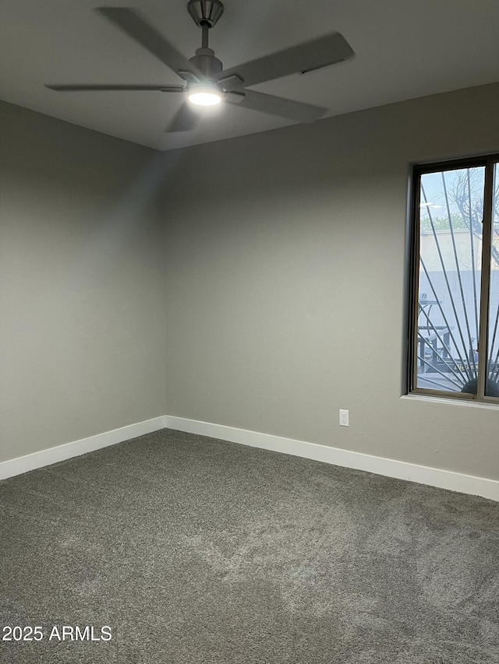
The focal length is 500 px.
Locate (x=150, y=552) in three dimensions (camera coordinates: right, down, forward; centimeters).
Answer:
(-47, 104, 235)

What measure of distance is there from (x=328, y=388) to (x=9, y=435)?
2.18m

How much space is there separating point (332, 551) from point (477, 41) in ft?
8.30

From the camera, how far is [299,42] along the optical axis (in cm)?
242

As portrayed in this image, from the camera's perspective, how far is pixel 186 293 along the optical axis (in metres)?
4.30

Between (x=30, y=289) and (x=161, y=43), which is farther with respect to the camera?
(x=30, y=289)

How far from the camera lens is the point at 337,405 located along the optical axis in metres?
3.53

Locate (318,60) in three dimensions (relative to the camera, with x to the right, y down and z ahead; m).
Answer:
(0.29, -1.16, 2.11)

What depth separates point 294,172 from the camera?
11.9ft

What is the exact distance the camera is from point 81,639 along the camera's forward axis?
1.77m

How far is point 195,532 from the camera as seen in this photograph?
2545 mm

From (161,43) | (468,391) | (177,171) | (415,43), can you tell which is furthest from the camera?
(177,171)

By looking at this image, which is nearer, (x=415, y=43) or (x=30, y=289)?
(x=415, y=43)

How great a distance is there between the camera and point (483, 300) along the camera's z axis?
3.03 m

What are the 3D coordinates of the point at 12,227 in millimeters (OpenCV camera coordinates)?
(-1553, -683, 3252)

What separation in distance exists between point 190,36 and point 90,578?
2495 millimetres

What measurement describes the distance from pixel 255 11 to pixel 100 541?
254 cm

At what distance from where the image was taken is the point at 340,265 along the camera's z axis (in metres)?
3.46

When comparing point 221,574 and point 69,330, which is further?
point 69,330

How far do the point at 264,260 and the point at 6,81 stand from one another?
6.56 feet

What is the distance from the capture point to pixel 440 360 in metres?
3.26

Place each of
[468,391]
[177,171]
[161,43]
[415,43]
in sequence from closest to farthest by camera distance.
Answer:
[161,43] → [415,43] → [468,391] → [177,171]

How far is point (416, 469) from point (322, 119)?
2.46 meters
